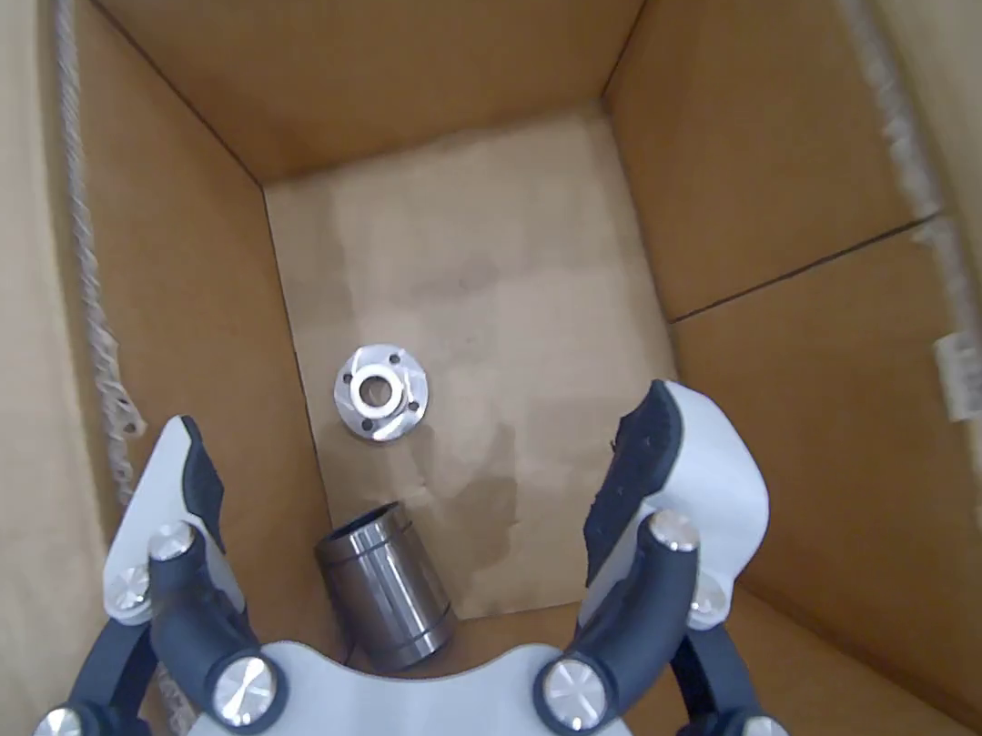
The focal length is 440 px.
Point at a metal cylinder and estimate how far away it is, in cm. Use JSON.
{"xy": [389, 595], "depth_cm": 20.6}
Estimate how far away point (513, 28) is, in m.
0.186
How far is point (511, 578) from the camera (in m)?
0.247
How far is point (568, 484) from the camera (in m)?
0.245
